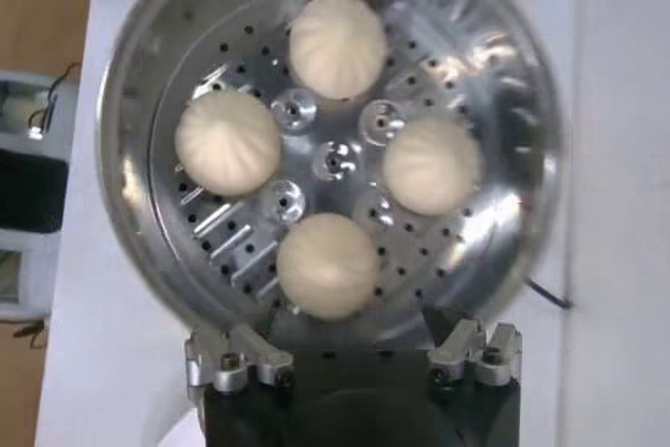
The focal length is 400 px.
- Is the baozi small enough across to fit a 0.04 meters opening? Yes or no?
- no
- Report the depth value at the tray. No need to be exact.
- Approximately 0.32 meters.
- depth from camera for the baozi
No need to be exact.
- Roughly 0.26 meters.
